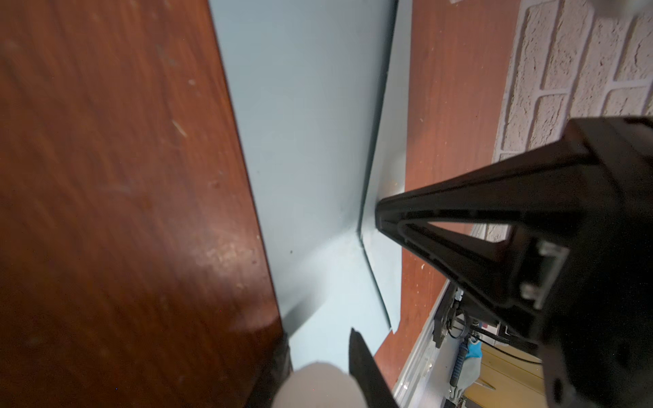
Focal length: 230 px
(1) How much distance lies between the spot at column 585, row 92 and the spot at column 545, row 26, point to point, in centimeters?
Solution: 13.8 cm
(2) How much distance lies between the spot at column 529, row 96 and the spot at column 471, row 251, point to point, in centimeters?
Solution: 57.3 cm
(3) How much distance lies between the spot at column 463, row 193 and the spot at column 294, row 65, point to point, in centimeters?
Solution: 8.0 cm
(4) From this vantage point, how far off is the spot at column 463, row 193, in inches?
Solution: 3.7 in
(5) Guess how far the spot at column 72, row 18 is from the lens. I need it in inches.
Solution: 1.6 in
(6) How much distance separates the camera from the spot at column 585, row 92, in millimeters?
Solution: 431 mm
